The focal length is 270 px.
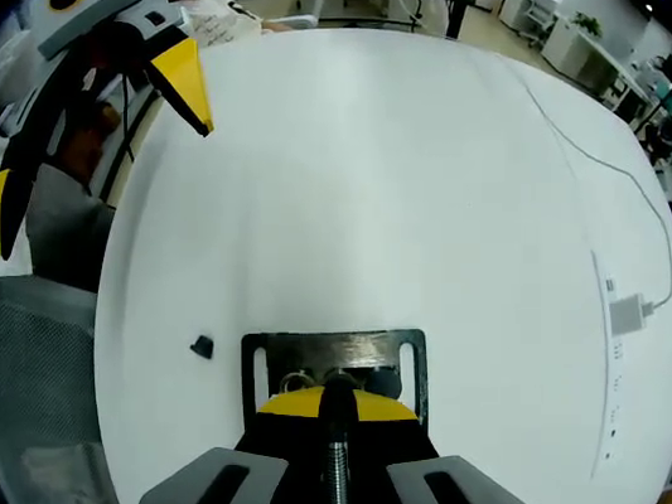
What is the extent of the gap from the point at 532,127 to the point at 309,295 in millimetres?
383

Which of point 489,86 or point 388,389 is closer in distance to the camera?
point 388,389

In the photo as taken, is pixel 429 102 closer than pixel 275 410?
No

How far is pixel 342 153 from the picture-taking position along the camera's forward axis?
0.812 ft

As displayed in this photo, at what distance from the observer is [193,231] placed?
21.9 centimetres

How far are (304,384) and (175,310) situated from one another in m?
0.135

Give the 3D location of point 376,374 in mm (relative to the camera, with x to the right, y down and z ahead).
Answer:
(20, 61, 123)

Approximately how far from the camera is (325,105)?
0.274 meters

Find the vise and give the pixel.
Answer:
(262, 363)

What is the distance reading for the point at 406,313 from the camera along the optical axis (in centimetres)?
19.5

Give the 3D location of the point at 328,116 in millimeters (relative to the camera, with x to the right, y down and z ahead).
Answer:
(-8, -149, 267)

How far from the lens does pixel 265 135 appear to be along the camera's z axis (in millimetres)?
258

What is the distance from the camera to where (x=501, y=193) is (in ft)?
0.774

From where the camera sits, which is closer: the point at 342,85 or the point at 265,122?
the point at 265,122

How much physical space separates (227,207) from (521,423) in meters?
0.334

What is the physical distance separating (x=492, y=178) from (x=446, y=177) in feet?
0.188

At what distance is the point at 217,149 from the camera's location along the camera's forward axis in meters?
0.253

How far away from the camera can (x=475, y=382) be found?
0.175m
